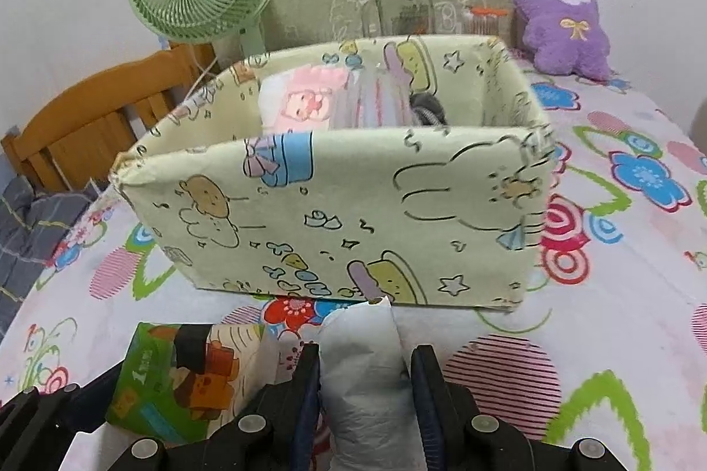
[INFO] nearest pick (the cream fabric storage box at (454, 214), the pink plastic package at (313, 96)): cream fabric storage box
